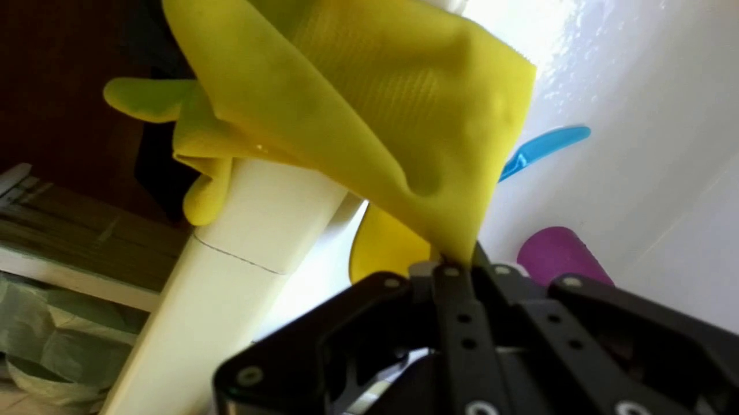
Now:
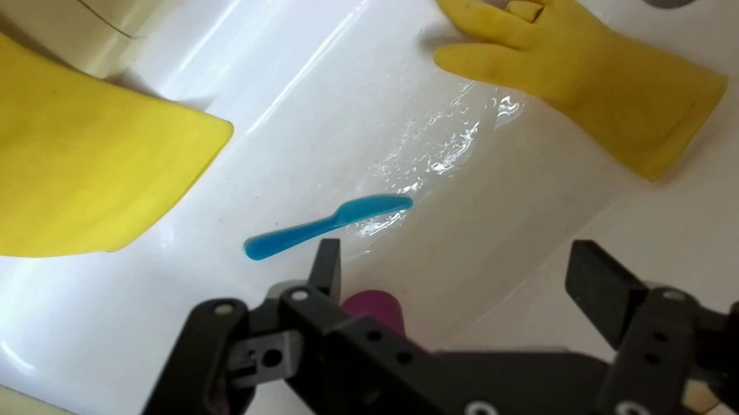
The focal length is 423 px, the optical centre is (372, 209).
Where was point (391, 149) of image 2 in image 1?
[566, 79]
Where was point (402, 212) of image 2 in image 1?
[580, 142]
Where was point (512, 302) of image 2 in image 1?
[692, 214]
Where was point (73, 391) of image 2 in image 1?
hidden
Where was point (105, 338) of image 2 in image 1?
hidden
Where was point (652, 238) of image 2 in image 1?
out of view
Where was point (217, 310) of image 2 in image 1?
on the gripper
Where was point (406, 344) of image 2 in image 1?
on the gripper
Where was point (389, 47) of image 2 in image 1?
out of view
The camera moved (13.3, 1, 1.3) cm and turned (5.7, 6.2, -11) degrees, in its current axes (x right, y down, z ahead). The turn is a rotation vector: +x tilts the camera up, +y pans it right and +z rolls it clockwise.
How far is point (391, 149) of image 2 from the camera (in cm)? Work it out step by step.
In image 1: (566, 79)
Lens distortion: small
Without the rotation = (566, 79) rotated by (-5.7, -6.2, 11) degrees = (526, 161)
Shift in x = 526 - 391 = 135 px
Pixels from centre = 526 - 372 = 154 px
Depth = (focal length · move right - pixels from centre · move ahead) / shift = (423 · 13.3 - 154 · 1.3) / 135 = (5625.9 - 200.2) / 135 = 5425.7 / 135 = 40.2 cm
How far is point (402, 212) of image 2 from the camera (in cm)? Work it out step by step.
In image 1: (580, 142)
Lens distortion: small
Without the rotation = (580, 142) rotated by (-5.7, -6.2, 11) degrees = (529, 221)
Shift in x = 529 - 402 = 127 px
Pixels from centre = 529 - 372 = 157 px
Depth = (focal length · move right - pixels from centre · move ahead) / shift = (423 · 13.3 - 157 · 1.3) / 127 = (5625.9 - 204.1) / 127 = 5421.8 / 127 = 42.7 cm
